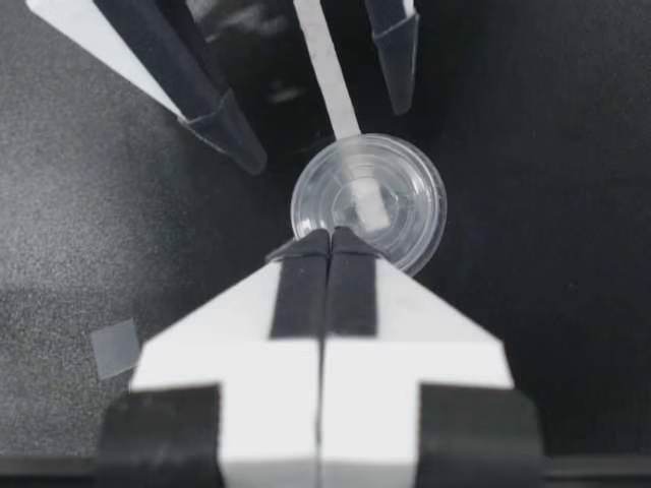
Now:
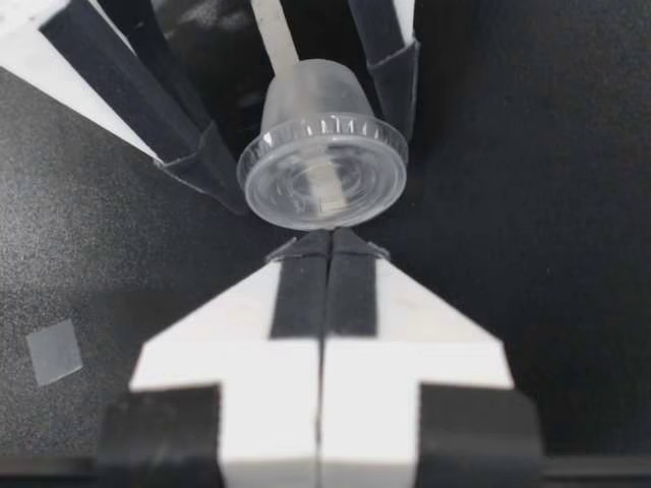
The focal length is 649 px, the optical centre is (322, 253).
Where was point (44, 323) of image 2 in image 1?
[107, 322]
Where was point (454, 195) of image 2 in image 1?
[485, 215]
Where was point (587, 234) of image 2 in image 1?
[606, 253]
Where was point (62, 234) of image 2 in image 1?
[126, 242]
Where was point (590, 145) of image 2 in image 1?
[610, 174]
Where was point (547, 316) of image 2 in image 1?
[569, 326]
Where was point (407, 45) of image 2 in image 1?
moved
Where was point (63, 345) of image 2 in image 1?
[124, 342]
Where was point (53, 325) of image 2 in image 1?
[115, 324]
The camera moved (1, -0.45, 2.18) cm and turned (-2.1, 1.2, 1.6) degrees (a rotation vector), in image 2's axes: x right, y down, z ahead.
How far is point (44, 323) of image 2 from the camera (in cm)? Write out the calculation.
Same point in image 1: (107, 322)
Lens distortion: small
Without the rotation = (107, 322) rotated by (2.1, -1.2, -1.6) degrees = (94, 305)
Disparity in x = 94 − 44 = 50 px
Pixels from centre = 94 − 322 = -228 px
Depth = (focal length × move right − pixels from centre × move ahead) ÷ disparity = (649 × 1 − (-228) × 2.18) ÷ 50 = (649 − (-497.04)) ÷ 50 = 1146.04 ÷ 50 = 22.9 cm
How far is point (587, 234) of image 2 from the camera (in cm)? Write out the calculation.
Same point in image 1: (606, 253)
Lens distortion: small
Without the rotation = (606, 253) rotated by (2.1, -1.2, -1.6) degrees = (590, 222)
Disparity in y = 222 − 234 = -12 px
Pixels from centre = 222 − 253 = -31 px
Depth = (focal length × move down − pixels from centre × move ahead) ÷ disparity = (649 × (-0.45) − (-31) × 2.18) ÷ (-12) = (-292.05 − (-67.58)) ÷ (-12) = -224.47 ÷ (-12) = 18.7 cm
